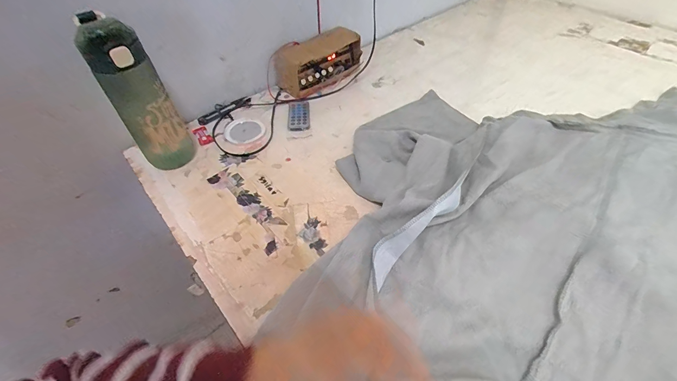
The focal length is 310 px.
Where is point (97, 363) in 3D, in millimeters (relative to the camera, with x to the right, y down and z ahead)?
(-219, 158, 287)

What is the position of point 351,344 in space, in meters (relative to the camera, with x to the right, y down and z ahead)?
(0.014, 0.158, 0.324)

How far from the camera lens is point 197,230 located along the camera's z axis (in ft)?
1.47

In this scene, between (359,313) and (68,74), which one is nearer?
(359,313)

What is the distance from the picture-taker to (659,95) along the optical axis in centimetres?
61.4

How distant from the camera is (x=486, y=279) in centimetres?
33.1

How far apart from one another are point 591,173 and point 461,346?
235 millimetres

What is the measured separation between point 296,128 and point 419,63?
1.143 feet

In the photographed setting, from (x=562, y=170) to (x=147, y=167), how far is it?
1.968ft

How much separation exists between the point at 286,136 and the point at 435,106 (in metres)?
0.29

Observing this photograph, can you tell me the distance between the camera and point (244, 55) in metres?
0.64

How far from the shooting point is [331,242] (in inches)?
16.89

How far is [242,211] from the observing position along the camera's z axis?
0.47 m

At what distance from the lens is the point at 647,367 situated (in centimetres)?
27.2

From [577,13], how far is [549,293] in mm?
951

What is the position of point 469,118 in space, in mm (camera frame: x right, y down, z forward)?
(250, -138, 600)

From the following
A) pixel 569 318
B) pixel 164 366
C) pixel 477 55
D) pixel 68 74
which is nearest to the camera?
pixel 164 366

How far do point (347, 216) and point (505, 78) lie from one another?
0.50m

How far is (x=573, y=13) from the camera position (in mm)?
879

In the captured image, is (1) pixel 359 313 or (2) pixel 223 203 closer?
(1) pixel 359 313

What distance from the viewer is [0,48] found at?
0.34m

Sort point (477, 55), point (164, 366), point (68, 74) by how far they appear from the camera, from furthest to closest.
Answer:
1. point (477, 55)
2. point (68, 74)
3. point (164, 366)
